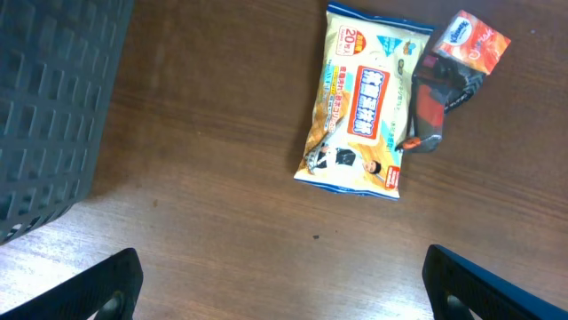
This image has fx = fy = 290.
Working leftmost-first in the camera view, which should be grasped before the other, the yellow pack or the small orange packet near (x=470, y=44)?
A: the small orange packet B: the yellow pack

B

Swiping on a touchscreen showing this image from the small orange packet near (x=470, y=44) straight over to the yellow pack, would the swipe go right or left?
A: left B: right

A

